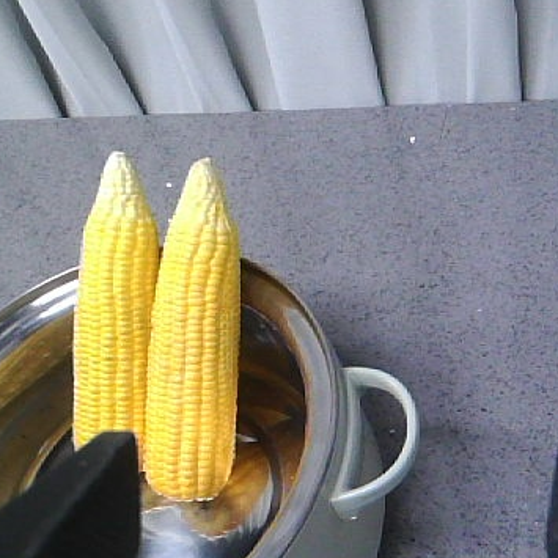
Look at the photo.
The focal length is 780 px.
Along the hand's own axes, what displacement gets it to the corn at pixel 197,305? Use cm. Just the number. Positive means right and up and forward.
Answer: (-7.5, -7.5, 26.8)
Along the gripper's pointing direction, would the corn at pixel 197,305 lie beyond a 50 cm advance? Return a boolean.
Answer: false
